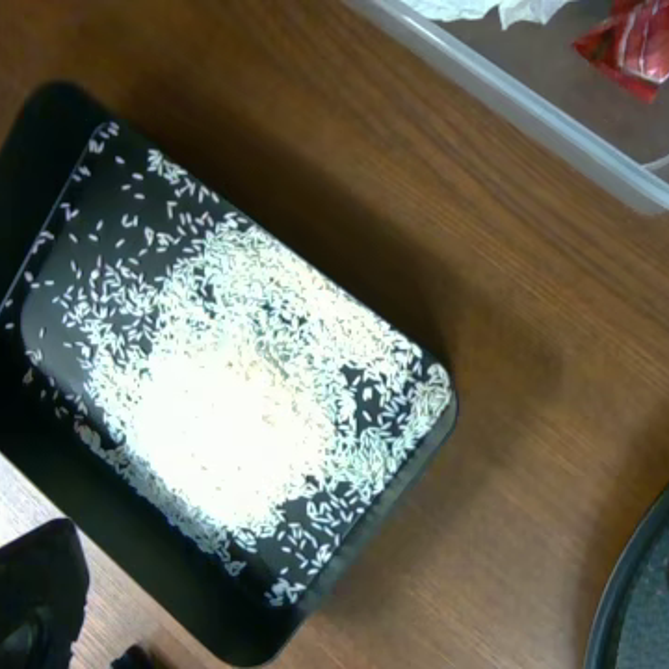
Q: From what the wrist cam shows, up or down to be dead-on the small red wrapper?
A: Up, in the camera frame.
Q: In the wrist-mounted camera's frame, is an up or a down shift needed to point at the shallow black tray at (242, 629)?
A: Go down.
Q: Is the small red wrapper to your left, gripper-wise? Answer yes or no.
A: no
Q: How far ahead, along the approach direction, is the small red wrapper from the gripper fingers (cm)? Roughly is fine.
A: Approximately 19 centimetres.
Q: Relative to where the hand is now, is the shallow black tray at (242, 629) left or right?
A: Left!
